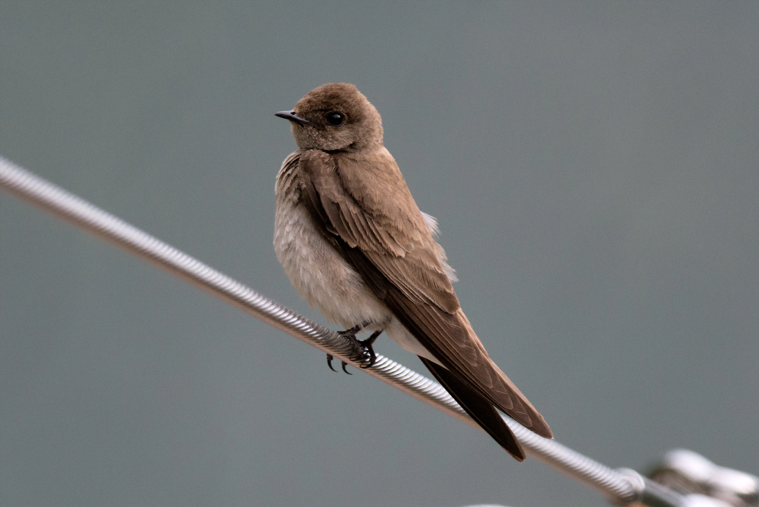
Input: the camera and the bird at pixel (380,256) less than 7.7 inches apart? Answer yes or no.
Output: no
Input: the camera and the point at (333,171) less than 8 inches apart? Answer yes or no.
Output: no
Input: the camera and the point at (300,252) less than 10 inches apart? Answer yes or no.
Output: no
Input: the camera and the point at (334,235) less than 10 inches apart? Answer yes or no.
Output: no
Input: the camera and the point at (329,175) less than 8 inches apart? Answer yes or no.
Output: no
